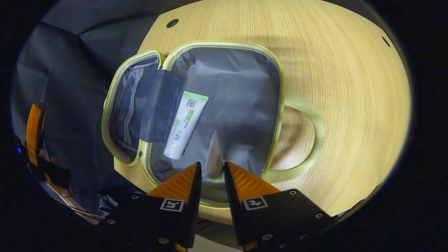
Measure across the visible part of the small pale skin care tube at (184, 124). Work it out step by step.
Physical span ≈ 4.0 cm
Edges: (174, 120), (193, 129)
Span in pixels = √((193 − 174)² + (129 − 120)²) = 21 px
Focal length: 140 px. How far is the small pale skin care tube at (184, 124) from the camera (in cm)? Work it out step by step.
Depth = focal length × physical span / span in pixels = 140 × 4.0 / 21 = 26.7 cm
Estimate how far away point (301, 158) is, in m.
0.18
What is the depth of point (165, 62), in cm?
24.8
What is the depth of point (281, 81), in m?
0.15
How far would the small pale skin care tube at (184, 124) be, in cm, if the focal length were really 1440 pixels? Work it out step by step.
Depth = focal length × physical span / span in pixels = 1440 × 4.0 / 21 = 274.3 cm
